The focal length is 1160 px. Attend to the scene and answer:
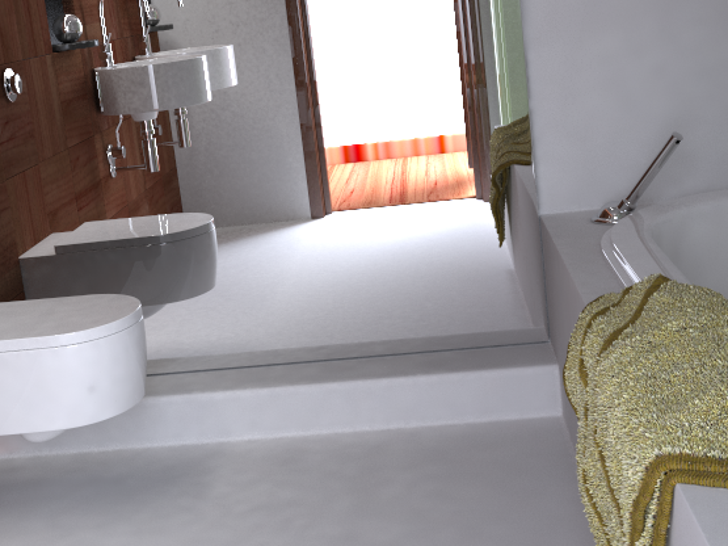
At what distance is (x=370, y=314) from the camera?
2.95 m

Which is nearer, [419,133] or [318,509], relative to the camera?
[318,509]

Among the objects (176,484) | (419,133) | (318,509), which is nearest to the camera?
(318,509)

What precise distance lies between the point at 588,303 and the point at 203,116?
3.86 ft

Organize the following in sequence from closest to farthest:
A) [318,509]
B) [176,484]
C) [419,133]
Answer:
1. [318,509]
2. [176,484]
3. [419,133]

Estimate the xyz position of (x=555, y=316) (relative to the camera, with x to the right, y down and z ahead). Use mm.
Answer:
(445, 101, 2749)

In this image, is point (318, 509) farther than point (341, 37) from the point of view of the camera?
No

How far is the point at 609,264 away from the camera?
2335 mm

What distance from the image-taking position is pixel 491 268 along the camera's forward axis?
9.54 ft

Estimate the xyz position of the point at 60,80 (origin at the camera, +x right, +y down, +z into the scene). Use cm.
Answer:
(-75, -48, 284)

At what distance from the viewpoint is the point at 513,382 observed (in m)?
2.81

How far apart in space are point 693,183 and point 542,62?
0.47m

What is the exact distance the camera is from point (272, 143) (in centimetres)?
285

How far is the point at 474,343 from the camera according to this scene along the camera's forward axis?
2.96 m

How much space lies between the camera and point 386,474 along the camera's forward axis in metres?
2.60

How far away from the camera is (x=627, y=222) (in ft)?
8.40

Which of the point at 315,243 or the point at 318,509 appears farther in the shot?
the point at 315,243

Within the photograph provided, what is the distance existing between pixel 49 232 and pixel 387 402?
0.96 m

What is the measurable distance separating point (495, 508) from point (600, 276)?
1.69ft

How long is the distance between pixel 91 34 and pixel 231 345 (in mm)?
860

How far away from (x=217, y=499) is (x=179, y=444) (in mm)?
362

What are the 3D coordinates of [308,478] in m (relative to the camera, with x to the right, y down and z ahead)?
(-0.12, 0.46, 2.62)

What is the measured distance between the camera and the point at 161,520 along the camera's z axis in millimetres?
2483
